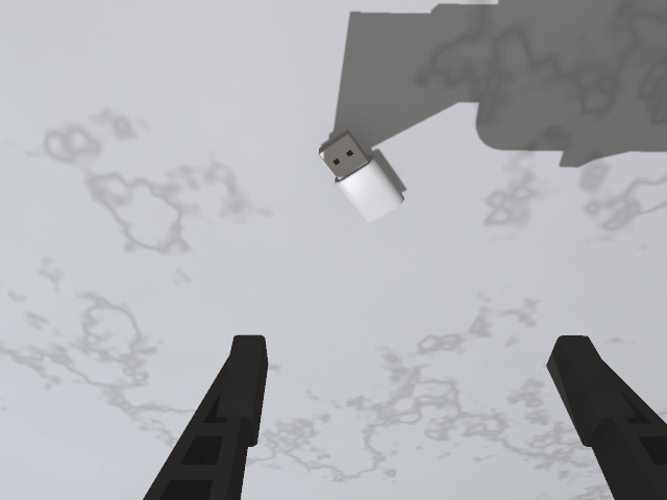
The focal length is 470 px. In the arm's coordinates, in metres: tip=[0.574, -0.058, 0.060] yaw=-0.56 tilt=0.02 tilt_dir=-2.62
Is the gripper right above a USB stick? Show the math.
USB stick: at (361, 177)
Where the gripper would land: (386, 203)
Error right in the picture ≈ -0.009 m
Error up in the picture ≈ 0.009 m
Picture right, in the arm's axes = (cos(yaw), sin(yaw)) = (cos(-0.56), sin(-0.56)) = (0.847, -0.531)
Picture up, in the arm's axes = (-sin(yaw), cos(yaw)) = (0.531, 0.847)
Move = error right × picture right + error up × picture up = -0.009 × (0.847, -0.531) + 0.009 × (0.531, 0.847) = (-0.003, 0.012) m
Goal = tip + move = (0.574, -0.058) + (-0.003, 0.012) = (0.571, -0.046) m
Distance to move = √((-0.003)² + 0.012²) = 0.012 m
Lined up (within 0.02 m)? 0.012 < 0.02, so yes
